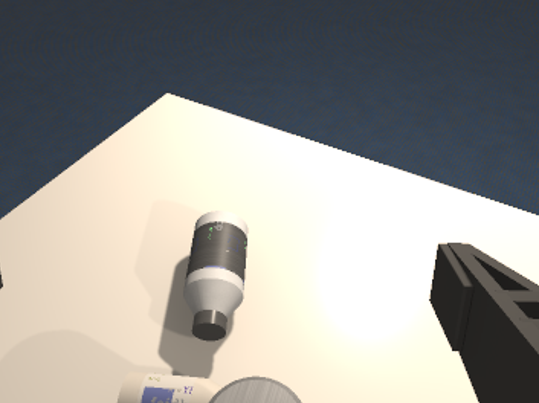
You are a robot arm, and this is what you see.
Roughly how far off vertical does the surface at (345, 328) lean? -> Approx. 90 deg.
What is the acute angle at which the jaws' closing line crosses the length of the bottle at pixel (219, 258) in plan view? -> Approx. 89 deg.
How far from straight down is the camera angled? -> Approx. 45 deg.
